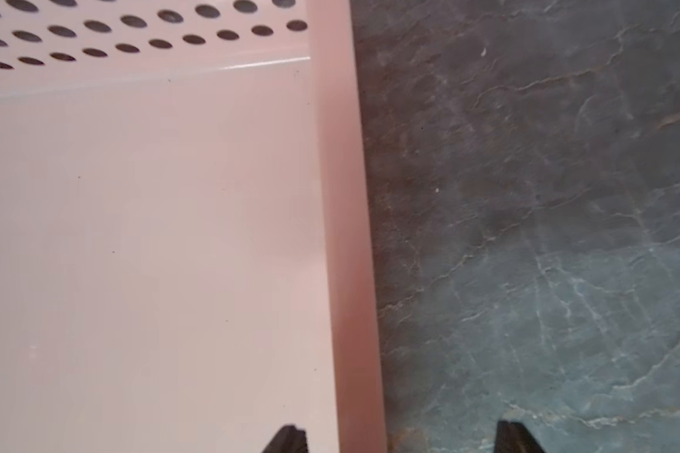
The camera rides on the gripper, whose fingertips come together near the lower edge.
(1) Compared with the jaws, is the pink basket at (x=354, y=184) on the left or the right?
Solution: Left.
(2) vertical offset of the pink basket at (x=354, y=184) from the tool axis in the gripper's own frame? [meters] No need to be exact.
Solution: 0.05 metres up.
